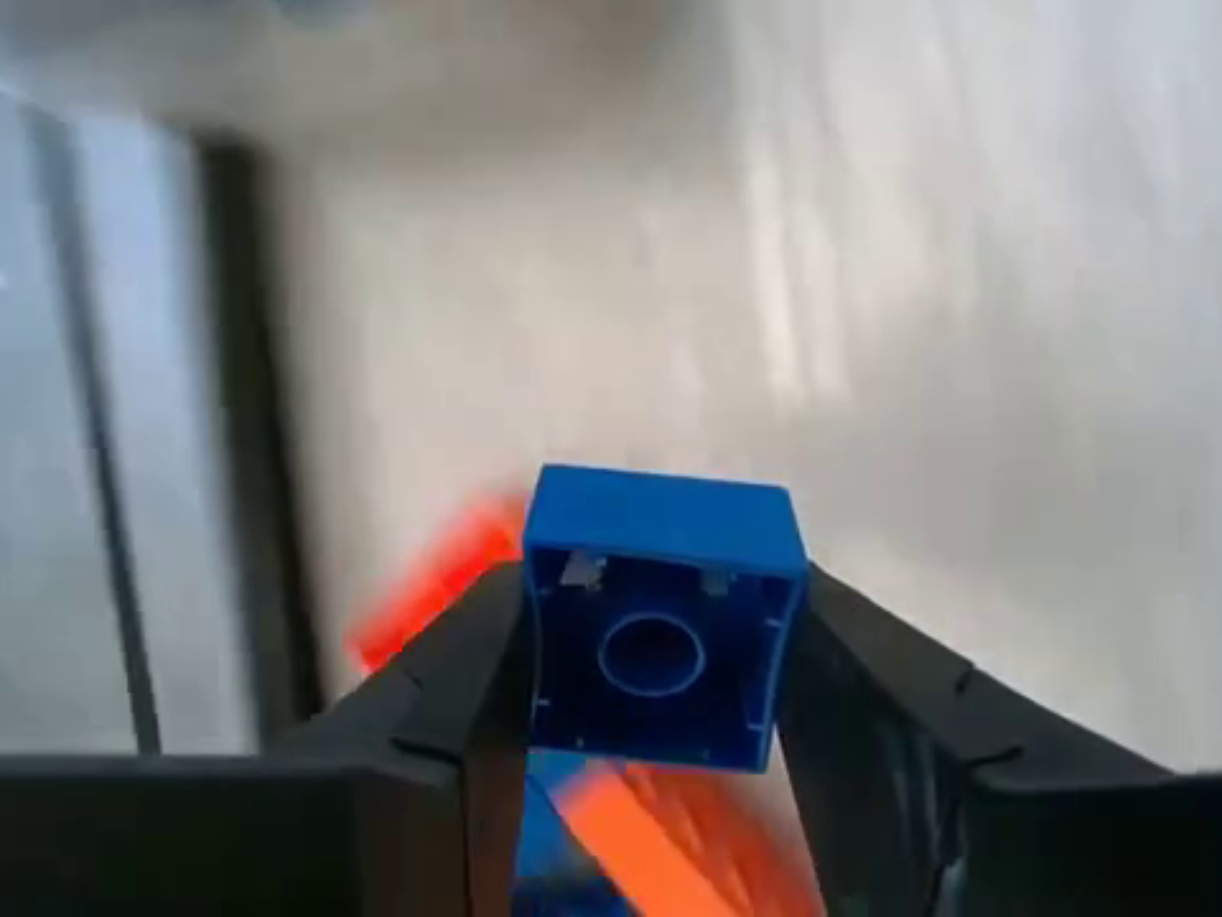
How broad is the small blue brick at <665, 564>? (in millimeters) Probably around 29 millimeters.
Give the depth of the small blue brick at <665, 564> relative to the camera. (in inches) Somewhere near 3.7 inches.
